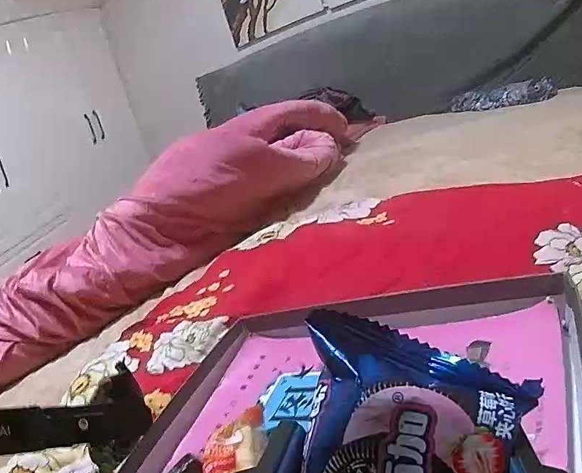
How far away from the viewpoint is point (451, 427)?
0.088 m

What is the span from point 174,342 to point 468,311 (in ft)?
1.021

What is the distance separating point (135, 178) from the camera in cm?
295.7

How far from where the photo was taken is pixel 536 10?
159.3cm

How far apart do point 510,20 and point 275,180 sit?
4.803 ft

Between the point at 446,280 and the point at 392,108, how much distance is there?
1780 mm

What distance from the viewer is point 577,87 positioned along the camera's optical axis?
155.5 cm

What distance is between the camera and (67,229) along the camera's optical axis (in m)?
2.478

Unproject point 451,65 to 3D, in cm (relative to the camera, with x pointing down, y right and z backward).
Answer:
(-80.3, 67.7, -184.8)

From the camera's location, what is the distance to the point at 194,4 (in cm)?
254.6

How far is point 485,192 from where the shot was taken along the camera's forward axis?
588 millimetres

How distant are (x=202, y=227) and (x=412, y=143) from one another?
0.678 meters

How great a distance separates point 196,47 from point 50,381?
8.015ft

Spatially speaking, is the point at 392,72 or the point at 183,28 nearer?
the point at 392,72

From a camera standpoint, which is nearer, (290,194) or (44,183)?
(290,194)

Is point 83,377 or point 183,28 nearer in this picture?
point 83,377

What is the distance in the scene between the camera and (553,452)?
6.94 inches

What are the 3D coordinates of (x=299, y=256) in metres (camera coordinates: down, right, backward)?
(0.028, 0.012, -0.606)

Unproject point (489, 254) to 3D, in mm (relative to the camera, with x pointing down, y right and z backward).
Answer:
(15, 197, -416)

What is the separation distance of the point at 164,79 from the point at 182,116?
30.6 centimetres

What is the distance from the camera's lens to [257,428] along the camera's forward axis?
11.27 inches

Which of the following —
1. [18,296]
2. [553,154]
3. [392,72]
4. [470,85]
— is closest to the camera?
[553,154]

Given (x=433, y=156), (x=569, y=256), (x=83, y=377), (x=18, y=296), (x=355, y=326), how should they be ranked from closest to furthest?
(x=355, y=326) < (x=569, y=256) < (x=83, y=377) < (x=18, y=296) < (x=433, y=156)
